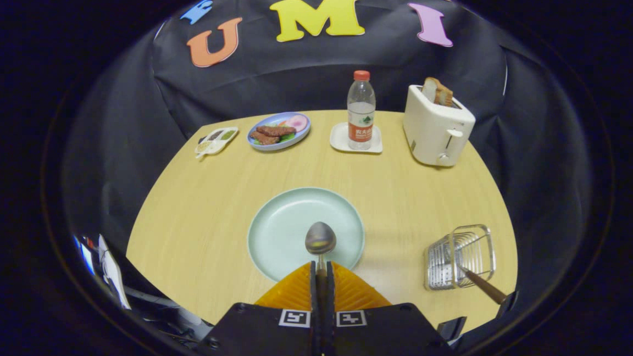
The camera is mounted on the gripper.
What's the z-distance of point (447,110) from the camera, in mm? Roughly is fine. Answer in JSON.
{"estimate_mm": 263}
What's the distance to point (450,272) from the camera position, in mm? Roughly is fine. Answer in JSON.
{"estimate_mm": 144}
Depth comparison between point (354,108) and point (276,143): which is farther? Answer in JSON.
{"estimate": "point (276,143)"}
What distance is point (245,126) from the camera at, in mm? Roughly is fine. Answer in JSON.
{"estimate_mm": 667}
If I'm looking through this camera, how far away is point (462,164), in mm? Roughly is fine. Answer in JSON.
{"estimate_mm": 360}
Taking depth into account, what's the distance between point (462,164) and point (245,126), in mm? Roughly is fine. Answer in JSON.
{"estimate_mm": 784}
